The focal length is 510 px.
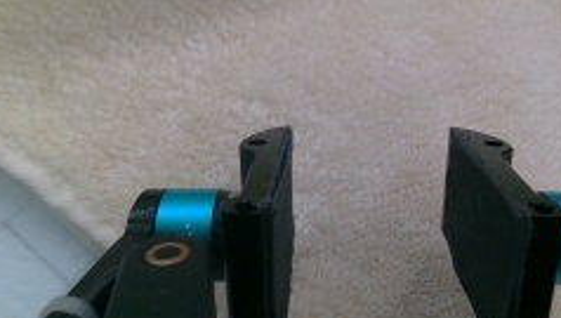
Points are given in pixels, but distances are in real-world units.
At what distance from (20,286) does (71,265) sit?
1.2 cm

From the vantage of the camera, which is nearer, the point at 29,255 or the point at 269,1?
the point at 29,255

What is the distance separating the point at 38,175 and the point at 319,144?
0.069 meters

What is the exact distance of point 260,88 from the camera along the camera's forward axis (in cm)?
14.0

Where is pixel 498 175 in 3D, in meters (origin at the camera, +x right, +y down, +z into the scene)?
(0.035, 0.003, 0.080)

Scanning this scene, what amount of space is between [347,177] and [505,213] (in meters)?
0.059

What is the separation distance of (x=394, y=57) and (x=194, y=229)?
0.090 metres

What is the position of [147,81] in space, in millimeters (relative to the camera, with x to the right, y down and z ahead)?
(-32, -19, 126)

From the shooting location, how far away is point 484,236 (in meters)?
0.081

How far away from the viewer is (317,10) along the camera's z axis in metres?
0.150

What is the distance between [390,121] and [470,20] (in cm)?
4.6

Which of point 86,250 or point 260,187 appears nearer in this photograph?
point 260,187

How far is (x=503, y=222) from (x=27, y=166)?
0.110 m

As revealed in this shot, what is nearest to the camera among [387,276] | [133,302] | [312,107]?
[133,302]

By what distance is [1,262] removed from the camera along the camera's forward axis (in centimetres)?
12.4

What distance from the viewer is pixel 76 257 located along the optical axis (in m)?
0.122

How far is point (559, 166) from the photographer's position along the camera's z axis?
0.131m

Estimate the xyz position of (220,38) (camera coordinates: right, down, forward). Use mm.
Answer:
(-17, -34, 144)

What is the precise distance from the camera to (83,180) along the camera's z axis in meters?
0.127

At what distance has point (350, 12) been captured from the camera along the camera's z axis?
151 mm

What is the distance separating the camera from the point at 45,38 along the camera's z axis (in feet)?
0.437

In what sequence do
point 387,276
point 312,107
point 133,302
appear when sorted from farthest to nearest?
point 312,107 > point 387,276 > point 133,302
